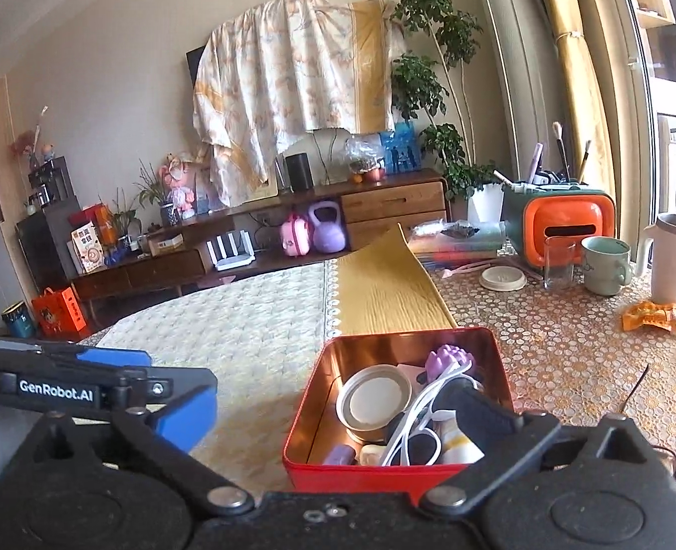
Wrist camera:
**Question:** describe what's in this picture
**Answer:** A gripper's dark jaws reach toward an open metal box of odds and ends on a cloth-covered table, with a long wooden cabinet, plants and a draped cloth along the wall behind.

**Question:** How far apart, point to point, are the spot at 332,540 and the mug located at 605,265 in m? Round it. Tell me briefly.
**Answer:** It comes to 0.57 m.

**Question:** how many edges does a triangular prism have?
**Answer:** A triangular prism has nine edges.

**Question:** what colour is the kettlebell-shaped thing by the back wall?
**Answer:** The kettlebell-shaped thing is purple.

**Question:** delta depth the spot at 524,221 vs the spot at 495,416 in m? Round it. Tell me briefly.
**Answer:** 0.46 m farther.

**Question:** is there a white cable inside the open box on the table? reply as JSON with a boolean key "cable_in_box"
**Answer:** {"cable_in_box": true}

